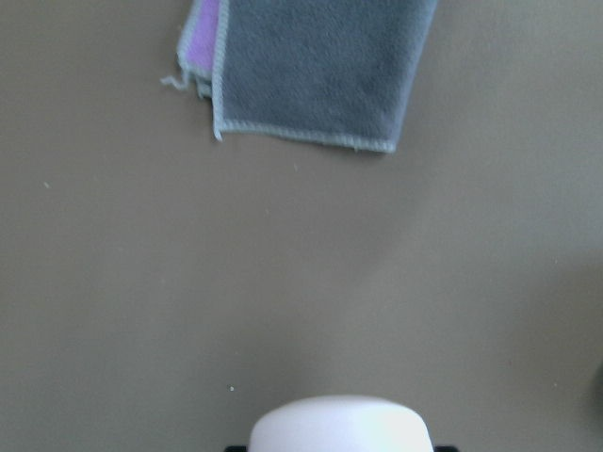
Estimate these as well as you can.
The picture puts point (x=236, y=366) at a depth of 29 centimeters.
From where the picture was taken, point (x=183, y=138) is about 26 centimeters away.
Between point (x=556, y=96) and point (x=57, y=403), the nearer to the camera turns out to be point (x=556, y=96).
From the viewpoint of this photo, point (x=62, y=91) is 26 centimeters away.
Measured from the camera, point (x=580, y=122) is 25 centimeters away.
